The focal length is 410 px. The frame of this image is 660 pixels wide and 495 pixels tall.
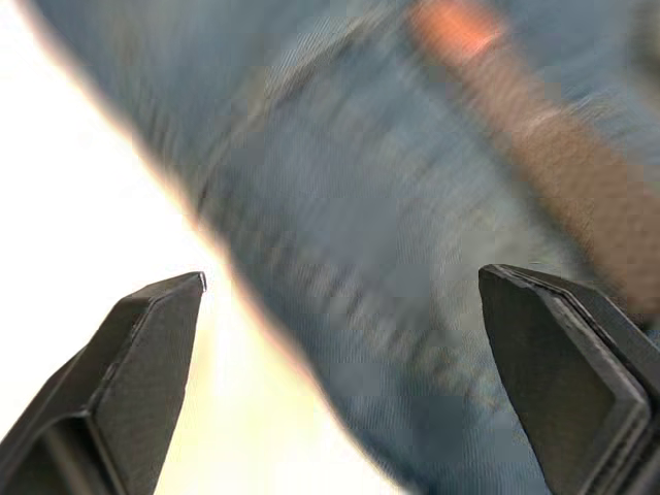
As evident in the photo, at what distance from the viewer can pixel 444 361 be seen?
0.11 metres

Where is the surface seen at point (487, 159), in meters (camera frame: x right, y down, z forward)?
(0.053, -0.028, 0.133)

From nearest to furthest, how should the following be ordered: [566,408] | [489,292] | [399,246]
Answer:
1. [566,408]
2. [489,292]
3. [399,246]

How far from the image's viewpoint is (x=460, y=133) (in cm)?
13.6

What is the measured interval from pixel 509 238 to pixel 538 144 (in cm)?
3.5

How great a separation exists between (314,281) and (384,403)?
43mm

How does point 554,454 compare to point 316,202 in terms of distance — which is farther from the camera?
point 316,202

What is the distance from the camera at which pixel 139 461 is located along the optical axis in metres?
0.06

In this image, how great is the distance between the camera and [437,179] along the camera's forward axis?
0.13 m

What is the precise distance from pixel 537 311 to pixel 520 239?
62 mm

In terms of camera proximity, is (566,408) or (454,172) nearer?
(566,408)

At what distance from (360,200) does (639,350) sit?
0.09 metres

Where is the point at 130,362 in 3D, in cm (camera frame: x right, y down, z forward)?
(-3.0, 1.8, 6.0)

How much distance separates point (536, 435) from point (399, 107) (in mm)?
117

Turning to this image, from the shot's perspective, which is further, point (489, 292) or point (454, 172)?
point (454, 172)

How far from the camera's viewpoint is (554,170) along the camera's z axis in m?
0.13

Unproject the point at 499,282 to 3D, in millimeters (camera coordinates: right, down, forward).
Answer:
(36, 8, 84)

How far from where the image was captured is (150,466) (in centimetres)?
6.7

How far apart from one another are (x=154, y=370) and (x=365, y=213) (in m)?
0.08

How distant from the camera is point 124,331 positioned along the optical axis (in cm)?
6.3

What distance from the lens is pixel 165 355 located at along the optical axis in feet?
0.24

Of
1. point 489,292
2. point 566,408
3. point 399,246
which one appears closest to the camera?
point 566,408

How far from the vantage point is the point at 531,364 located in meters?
0.07
